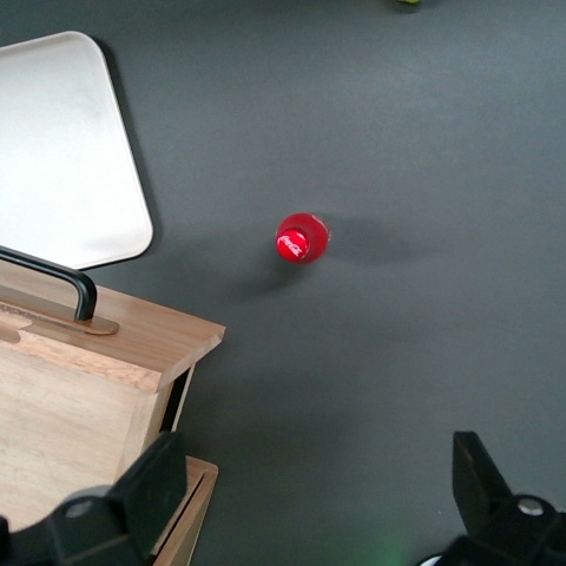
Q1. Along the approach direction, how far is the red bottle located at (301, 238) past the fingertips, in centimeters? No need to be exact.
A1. Roughly 25 centimeters.

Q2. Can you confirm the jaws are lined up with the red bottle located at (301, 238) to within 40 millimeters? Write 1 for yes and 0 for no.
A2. 0

